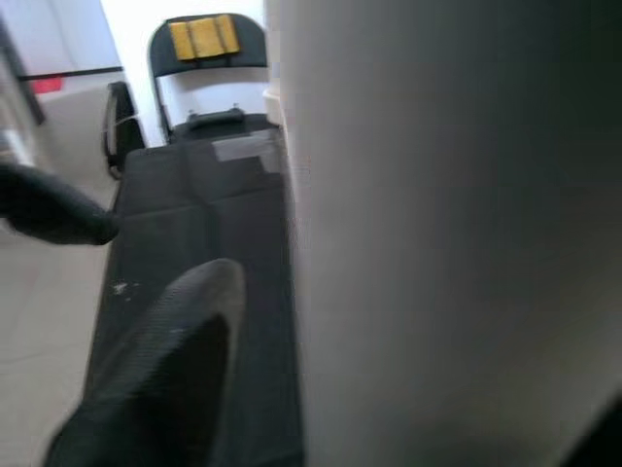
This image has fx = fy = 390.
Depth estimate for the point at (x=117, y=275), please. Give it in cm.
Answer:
Estimated at 29.4 cm.
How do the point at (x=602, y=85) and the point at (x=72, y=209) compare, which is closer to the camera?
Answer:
The point at (x=602, y=85) is nearer the lens.
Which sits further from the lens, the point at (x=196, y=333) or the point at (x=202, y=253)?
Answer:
It would be the point at (x=202, y=253).
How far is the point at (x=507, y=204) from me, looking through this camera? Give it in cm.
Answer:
Somewhere near 5.2 cm.
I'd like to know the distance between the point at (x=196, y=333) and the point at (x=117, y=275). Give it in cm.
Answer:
It comes to 25.7 cm.
